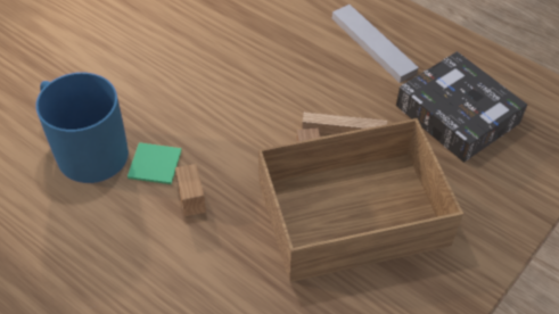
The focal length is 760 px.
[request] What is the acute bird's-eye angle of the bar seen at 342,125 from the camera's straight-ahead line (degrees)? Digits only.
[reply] 84
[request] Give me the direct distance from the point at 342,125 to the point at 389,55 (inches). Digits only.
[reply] 6.2
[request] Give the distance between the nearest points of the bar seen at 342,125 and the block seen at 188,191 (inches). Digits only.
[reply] 6.1
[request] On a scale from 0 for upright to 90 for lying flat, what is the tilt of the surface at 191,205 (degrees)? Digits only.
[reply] 0
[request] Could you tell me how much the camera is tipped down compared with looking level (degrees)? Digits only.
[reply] 51
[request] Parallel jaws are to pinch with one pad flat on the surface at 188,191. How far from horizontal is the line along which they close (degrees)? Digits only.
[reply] 89
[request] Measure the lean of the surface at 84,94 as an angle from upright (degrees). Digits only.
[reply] 0
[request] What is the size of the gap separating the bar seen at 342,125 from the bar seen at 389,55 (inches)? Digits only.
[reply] 3.6
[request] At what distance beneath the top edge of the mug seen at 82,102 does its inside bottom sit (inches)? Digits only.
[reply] 3.7
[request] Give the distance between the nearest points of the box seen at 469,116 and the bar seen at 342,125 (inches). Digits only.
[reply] 1.6
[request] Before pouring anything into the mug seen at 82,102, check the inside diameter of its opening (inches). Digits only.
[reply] 3.6
